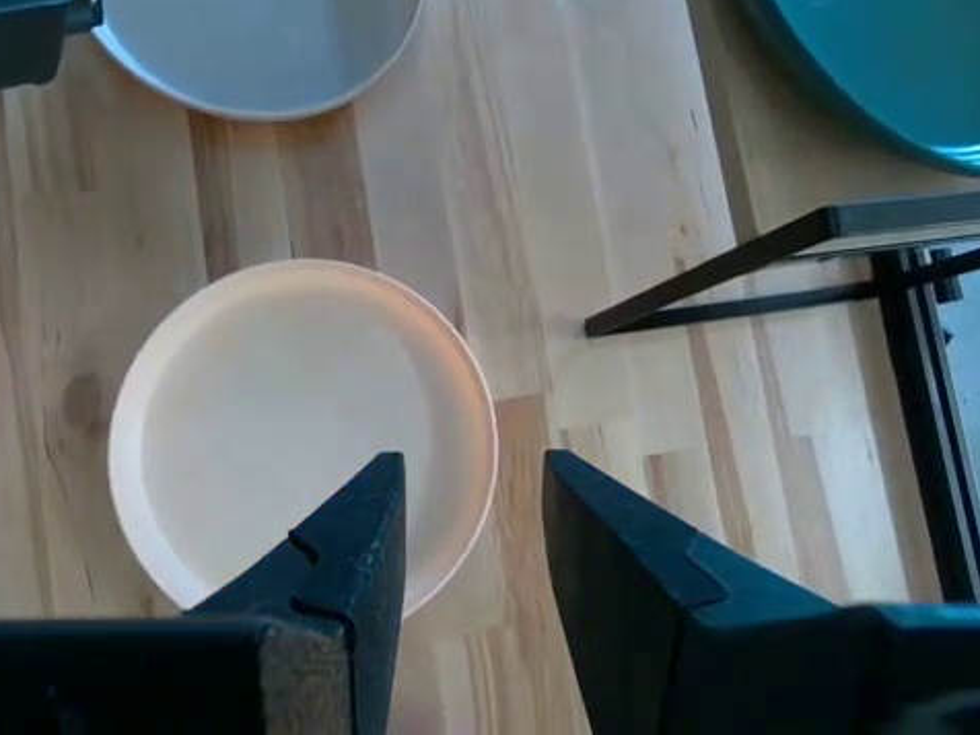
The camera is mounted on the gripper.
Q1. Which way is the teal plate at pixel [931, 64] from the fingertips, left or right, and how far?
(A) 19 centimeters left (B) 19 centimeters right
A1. (B) 19 centimeters right

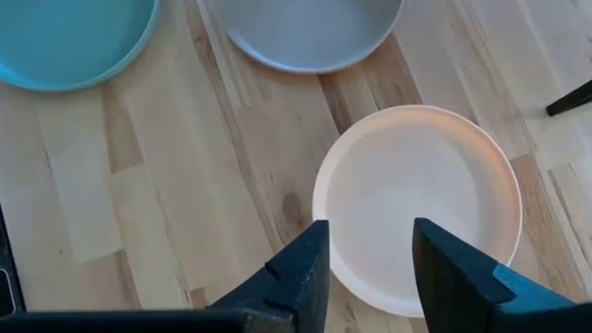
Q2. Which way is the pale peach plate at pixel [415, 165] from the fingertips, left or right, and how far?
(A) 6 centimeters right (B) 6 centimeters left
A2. (A) 6 centimeters right

